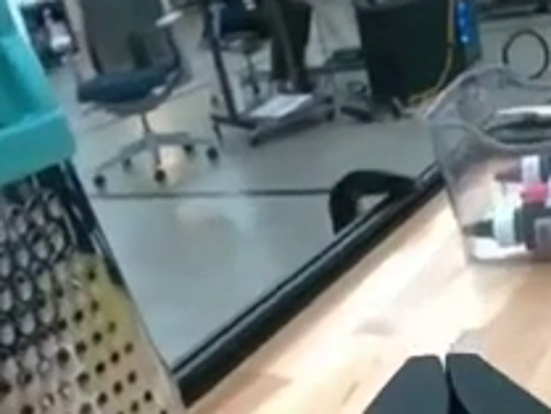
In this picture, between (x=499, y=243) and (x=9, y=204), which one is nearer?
(x=9, y=204)

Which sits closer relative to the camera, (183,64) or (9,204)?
(9,204)

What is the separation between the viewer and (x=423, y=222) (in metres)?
0.694

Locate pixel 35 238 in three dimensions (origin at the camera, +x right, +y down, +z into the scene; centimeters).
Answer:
(-7.3, 1.0, 27.4)

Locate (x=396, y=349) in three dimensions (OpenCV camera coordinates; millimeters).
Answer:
(73, 85, 503)

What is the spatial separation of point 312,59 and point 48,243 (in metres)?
5.365

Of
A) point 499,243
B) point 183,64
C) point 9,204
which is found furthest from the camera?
point 183,64

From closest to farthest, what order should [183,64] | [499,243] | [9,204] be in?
[9,204], [499,243], [183,64]

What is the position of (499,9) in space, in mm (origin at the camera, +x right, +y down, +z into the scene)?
(1458, -1279, 5445)

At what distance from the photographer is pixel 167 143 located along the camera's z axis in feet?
17.417

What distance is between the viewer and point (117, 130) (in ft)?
19.385

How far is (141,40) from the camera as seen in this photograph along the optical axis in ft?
16.500

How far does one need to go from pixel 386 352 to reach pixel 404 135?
417.2 centimetres

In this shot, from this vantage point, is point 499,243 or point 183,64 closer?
point 499,243

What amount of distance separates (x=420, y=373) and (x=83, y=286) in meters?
0.204

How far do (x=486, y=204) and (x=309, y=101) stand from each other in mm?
4707

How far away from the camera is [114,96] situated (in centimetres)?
490.0

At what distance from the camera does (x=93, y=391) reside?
0.286 meters

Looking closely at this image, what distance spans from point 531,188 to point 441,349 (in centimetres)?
13.6

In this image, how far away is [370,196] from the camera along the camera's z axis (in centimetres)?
74.0

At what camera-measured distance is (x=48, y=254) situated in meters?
0.277

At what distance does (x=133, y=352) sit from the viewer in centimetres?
29.8

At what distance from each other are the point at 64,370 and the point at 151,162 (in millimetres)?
5076
